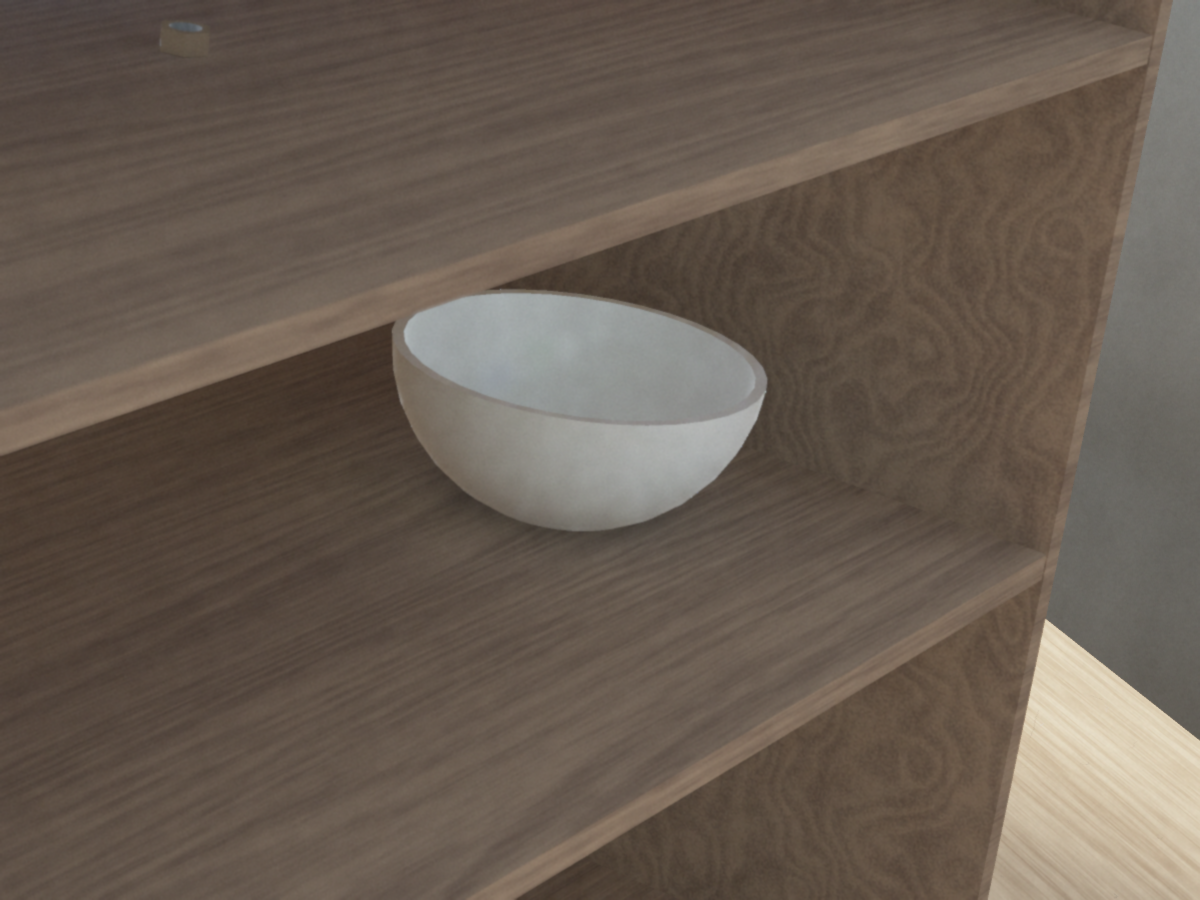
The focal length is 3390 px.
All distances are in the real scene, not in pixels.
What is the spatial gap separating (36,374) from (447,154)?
0.509 feet

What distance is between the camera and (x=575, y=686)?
0.759 m

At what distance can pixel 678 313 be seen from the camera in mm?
918

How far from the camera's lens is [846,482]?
0.902 meters

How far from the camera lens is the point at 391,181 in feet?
2.047

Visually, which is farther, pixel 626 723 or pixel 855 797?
pixel 855 797

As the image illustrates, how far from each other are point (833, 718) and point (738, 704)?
6.40 inches

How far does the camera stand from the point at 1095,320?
85.1 centimetres

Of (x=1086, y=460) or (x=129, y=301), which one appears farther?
(x=1086, y=460)

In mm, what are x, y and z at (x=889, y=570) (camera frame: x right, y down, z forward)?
(72, 30, 849)

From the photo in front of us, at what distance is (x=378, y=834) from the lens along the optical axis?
68.1 centimetres

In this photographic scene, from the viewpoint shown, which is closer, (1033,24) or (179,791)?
(179,791)

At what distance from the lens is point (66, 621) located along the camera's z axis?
0.754 metres

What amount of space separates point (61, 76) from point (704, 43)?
161 mm

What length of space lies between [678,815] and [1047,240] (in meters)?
0.208

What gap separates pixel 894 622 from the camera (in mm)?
819

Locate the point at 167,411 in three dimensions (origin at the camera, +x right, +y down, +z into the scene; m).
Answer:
(-0.112, -0.010, 0.880)

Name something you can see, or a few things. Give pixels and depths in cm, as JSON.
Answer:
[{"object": "bowl", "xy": [580, 379], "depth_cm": 89.1}]
